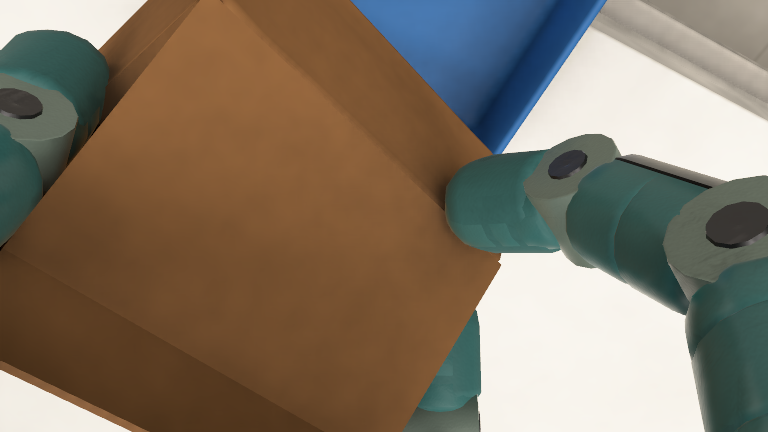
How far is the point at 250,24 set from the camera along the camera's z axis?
0.104m

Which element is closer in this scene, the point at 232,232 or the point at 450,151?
the point at 232,232

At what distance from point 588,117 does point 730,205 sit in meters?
0.281

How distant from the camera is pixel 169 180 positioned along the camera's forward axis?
3.93 inches

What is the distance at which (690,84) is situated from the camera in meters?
0.339

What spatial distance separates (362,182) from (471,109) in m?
0.234

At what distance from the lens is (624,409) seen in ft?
1.588

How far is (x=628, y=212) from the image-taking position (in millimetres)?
92

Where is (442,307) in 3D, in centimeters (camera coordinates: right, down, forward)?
(1.2, 1.8, 13.2)

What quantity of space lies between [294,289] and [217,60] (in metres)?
0.039

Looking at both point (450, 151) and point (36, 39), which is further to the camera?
point (450, 151)

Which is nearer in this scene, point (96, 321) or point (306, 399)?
point (96, 321)

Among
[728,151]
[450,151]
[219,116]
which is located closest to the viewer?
[219,116]

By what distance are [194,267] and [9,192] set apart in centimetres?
2.8

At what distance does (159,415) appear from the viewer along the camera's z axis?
0.316 feet

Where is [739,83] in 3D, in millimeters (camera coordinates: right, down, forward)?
(208, -78, 392)

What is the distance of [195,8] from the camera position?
0.098m

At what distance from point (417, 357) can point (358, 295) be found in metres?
0.020

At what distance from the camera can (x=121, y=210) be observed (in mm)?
97

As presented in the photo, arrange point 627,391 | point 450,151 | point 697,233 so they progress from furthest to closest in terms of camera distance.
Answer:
point 627,391, point 450,151, point 697,233

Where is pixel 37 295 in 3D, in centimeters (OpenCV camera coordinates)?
(-4.6, 1.1, 9.0)

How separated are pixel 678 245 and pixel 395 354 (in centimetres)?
6.1

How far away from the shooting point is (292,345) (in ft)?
0.377
